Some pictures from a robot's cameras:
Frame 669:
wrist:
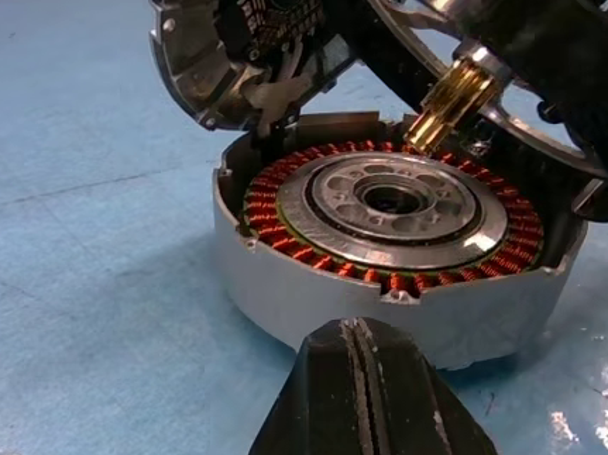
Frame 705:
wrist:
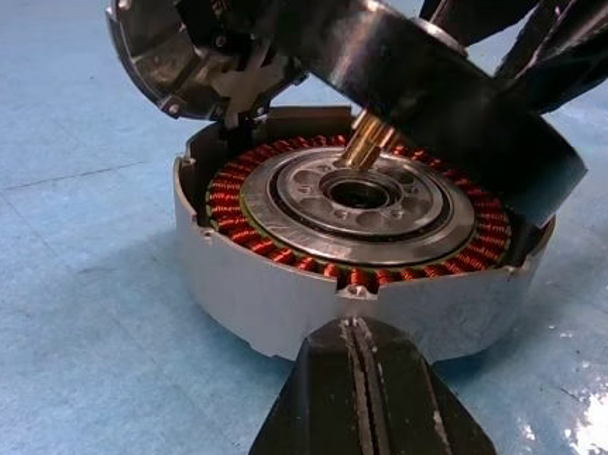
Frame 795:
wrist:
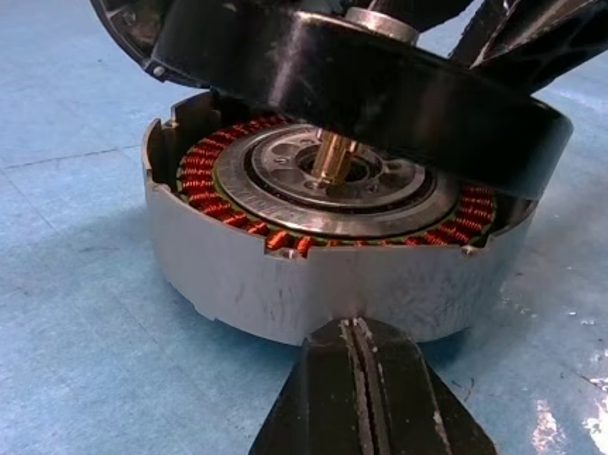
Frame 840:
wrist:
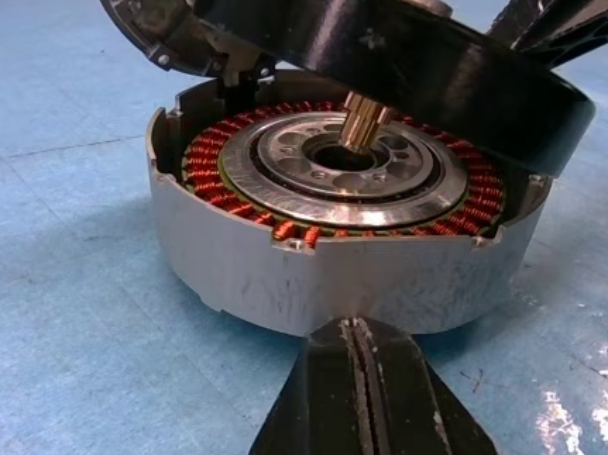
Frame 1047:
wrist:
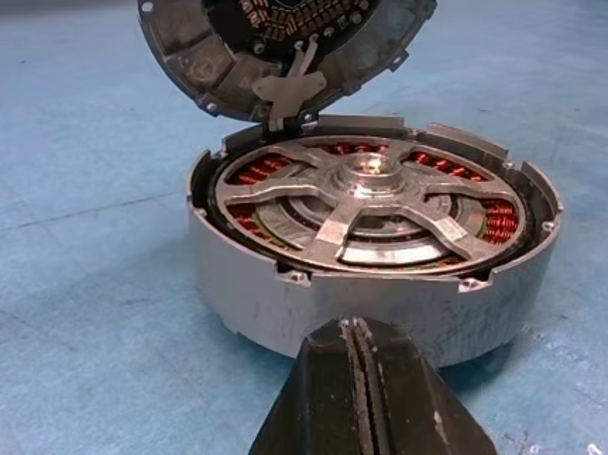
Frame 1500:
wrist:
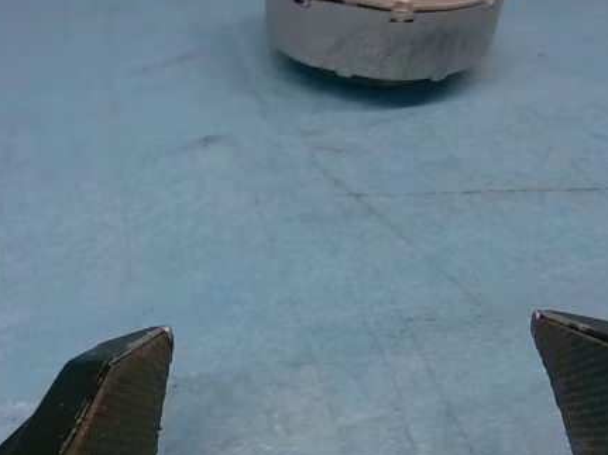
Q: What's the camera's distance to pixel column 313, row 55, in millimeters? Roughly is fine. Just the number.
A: 218
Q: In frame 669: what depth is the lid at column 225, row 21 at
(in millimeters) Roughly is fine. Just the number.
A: 134
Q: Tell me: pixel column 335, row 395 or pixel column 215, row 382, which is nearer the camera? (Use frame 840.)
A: pixel column 335, row 395
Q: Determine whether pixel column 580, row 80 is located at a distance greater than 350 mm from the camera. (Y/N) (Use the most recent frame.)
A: N
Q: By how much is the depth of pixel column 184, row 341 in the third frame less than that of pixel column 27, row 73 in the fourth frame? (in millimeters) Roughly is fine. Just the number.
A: 108
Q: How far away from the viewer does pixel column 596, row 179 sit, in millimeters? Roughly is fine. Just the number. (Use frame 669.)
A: 111
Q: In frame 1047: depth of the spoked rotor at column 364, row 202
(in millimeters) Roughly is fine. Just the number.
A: 133
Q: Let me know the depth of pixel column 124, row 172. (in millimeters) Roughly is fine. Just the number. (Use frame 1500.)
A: 188
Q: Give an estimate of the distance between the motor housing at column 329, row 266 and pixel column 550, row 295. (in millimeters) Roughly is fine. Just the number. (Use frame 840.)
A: 78
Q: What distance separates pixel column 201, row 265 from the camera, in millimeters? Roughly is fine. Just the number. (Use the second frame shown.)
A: 121
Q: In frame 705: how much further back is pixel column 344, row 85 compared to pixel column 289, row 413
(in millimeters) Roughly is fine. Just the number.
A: 26
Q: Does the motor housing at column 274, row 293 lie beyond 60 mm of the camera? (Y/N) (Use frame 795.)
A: Y
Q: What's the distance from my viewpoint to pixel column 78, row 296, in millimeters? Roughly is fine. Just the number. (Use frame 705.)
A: 147
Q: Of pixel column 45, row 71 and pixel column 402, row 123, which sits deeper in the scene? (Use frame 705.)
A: pixel column 45, row 71
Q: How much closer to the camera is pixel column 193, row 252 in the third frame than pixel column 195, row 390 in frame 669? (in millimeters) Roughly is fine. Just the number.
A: 22
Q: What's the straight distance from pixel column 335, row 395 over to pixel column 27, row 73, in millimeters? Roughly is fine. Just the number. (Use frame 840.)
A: 220
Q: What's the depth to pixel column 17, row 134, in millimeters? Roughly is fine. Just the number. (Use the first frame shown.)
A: 227
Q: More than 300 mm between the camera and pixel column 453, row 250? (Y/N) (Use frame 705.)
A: N
